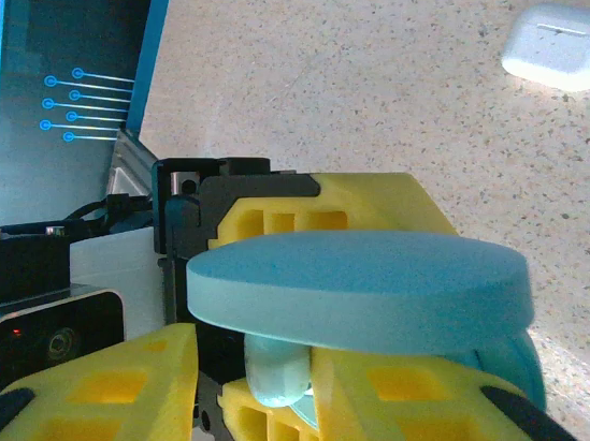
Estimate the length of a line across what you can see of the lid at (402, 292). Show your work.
Real size ~ 5.4 cm
Opposite edges: (188, 287), (530, 295)
Size in the image = sqrt((530 - 188)**2 + (295 - 287)**2) = 342 px
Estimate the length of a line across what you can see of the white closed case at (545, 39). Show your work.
Real size ~ 4.8 cm
Opposite edges: (545, 4), (545, 85)
Size in the image = 85 - 4 = 81 px
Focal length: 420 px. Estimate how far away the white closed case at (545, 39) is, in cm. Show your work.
Depth = focal length * real size / size in the image = 420 * 4.8 / 81 = 24.9 cm
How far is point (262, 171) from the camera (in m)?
0.159
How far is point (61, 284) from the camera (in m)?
0.120
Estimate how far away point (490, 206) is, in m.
0.297
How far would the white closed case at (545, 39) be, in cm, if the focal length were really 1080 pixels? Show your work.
Depth = focal length * real size / size in the image = 1080 * 4.8 / 81 = 64.0 cm
